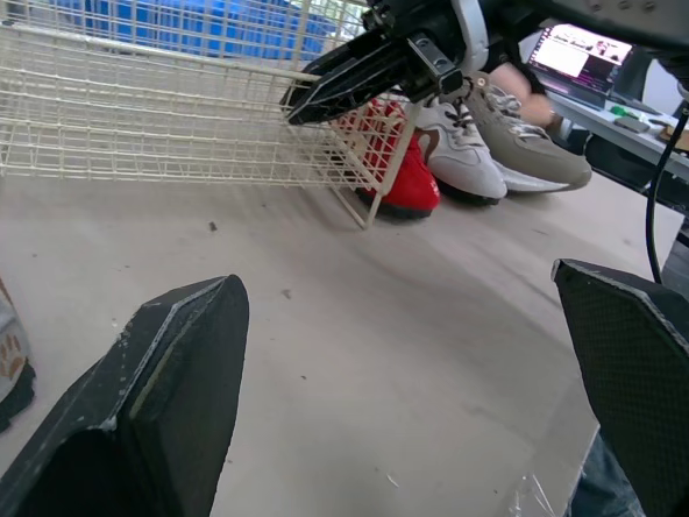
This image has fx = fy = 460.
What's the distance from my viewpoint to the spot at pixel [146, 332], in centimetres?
approx. 6.8 cm
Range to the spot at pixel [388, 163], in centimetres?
approx. 34.0 cm
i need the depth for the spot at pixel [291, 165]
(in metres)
approx. 0.373 m
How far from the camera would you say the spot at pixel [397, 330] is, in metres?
approx. 0.255 m
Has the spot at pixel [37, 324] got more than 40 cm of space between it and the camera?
no
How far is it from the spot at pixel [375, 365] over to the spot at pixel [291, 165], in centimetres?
approx. 20.0 cm
